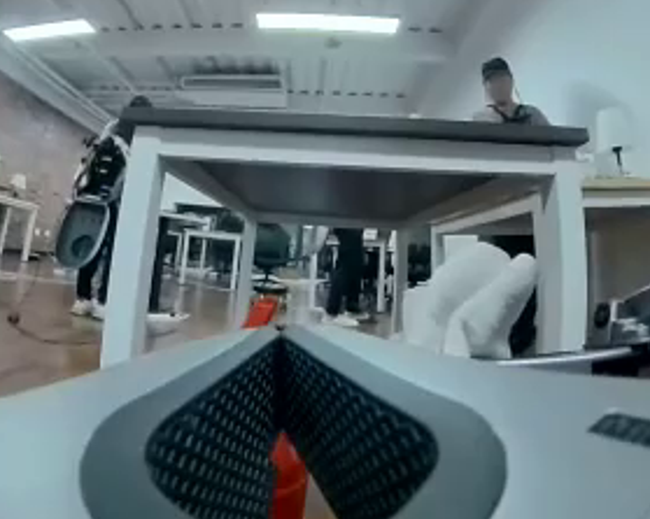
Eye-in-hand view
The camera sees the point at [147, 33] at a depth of 10.2 feet.
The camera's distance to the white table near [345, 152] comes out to 1.8 feet.
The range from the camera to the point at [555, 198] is 1.8 feet.
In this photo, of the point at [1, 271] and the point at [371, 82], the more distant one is the point at [371, 82].
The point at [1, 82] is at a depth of 9.6 feet.
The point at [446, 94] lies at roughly 12.5 feet from the camera.
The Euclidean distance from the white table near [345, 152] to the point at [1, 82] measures 16.6 feet.
